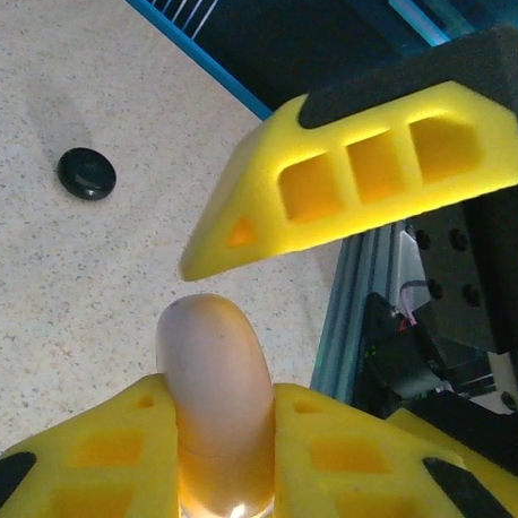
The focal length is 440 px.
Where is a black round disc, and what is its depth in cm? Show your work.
Location: (87, 173)
Edge pixels: (59, 160), (113, 187)
Size in pixels = sqrt((113 - 59)^2 + (187 - 160)^2) = 60 px
Physical size ≈ 4.7 cm
Depth = focal length * physical size / size in pixels = 440 * 4.7 / 60 = 34.5 cm
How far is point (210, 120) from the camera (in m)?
0.543
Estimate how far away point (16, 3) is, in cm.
45.3
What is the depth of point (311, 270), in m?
0.494
